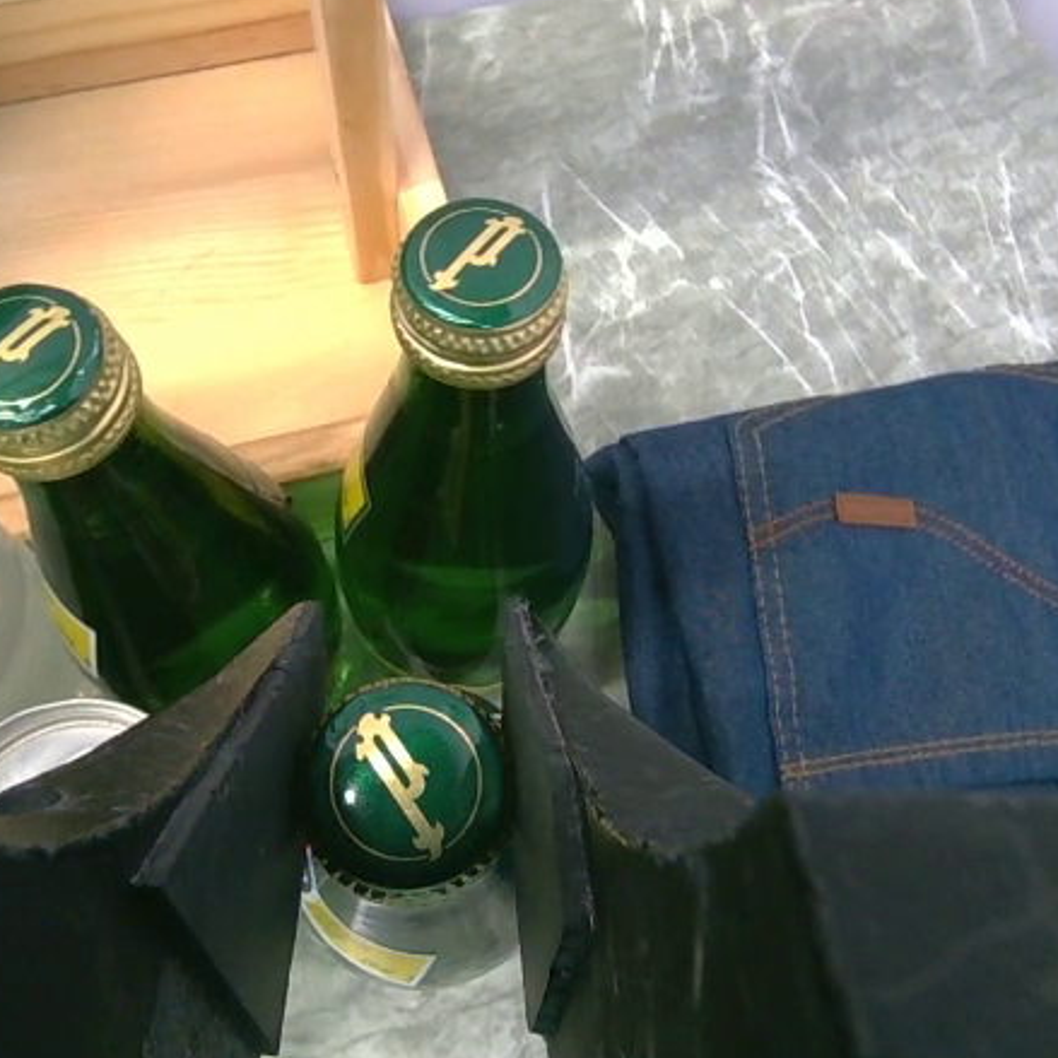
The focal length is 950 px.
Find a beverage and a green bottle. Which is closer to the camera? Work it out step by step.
Beverage: at (408, 880), depth ≈ 11.5 cm
Green bottle: at (466, 502), depth ≈ 19.0 cm
Comparison: 11.5 < 19.0
Answer: beverage
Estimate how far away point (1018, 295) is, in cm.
36.8
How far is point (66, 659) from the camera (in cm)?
23.6
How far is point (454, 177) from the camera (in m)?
0.388
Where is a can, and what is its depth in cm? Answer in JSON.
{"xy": [54, 736], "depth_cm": 17.1}
